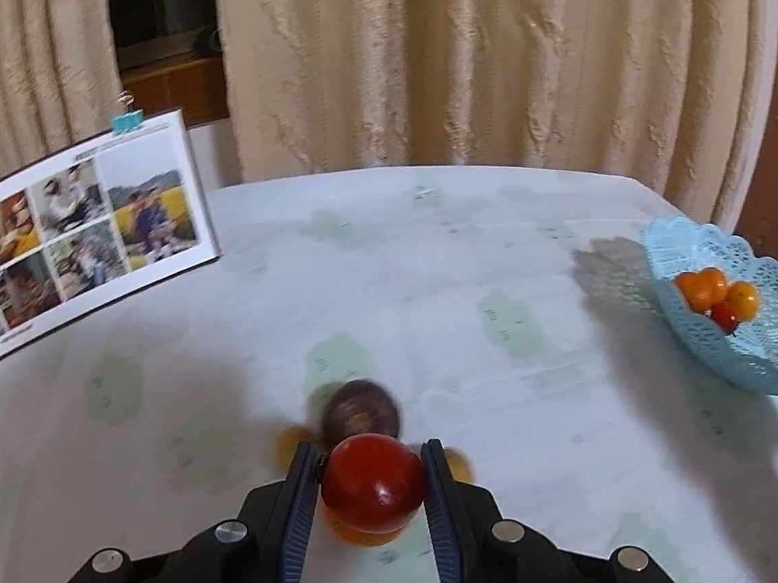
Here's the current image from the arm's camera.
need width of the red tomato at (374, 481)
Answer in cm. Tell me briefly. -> 2.7 centimetres, roughly.
